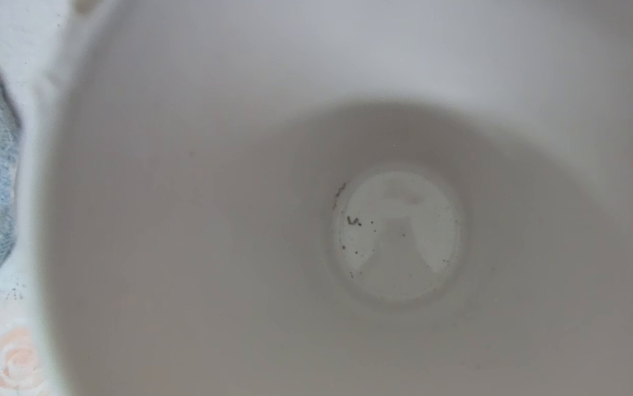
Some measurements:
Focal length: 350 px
Query: Is the spot at column 13, row 378 more than 30 centimetres from where the picture was taken? (yes/no)
Result: no
Query: what is distance of the spot at column 40, row 268 to the camera
Answer in cm. No need to be exact. Say it as you would aloud.
Result: six centimetres
Query: What distance is the spot at column 10, row 202 from the camera at in cm? No need to be exact. Say it as you would aloud.
Result: eighteen centimetres
Query: What's the depth to the spot at column 20, row 89 in cm? No need to be exact. Say it as you would aloud.
Result: nineteen centimetres
